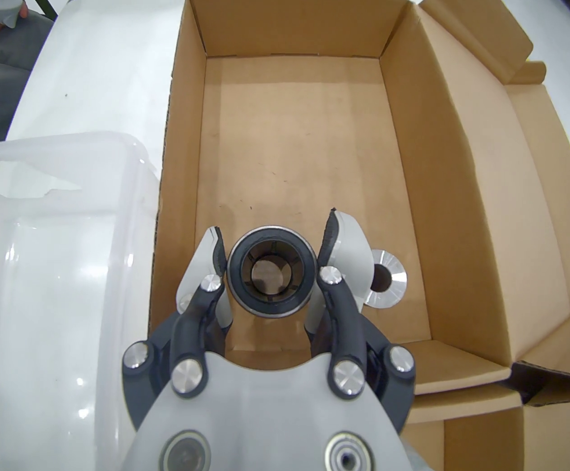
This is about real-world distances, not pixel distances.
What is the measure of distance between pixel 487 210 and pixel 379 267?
82mm

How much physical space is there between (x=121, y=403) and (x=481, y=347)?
207 millimetres

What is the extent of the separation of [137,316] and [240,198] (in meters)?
0.127

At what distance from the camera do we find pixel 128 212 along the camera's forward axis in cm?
9.6

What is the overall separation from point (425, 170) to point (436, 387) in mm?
162

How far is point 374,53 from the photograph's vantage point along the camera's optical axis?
0.235 meters

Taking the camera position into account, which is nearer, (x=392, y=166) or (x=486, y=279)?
(x=486, y=279)

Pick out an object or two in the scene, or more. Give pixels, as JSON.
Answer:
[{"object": "black bearing", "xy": [249, 291]}, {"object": "silver flanged ring", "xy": [397, 274]}]

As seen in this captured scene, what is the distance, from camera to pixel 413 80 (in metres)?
0.193

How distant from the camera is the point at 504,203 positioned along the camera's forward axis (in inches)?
6.09

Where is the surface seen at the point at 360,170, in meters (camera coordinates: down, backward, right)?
(-0.064, -0.212, 0.073)

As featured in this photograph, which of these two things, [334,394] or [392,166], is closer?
[334,394]

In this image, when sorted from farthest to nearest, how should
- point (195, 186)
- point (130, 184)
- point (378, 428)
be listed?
point (195, 186), point (130, 184), point (378, 428)

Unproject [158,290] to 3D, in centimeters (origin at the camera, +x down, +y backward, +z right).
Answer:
(3.2, -12.4, -7.4)

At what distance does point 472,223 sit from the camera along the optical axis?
0.486ft

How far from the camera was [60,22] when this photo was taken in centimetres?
23.9

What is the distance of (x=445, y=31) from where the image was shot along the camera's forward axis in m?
0.198

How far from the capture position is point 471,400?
11.6 cm
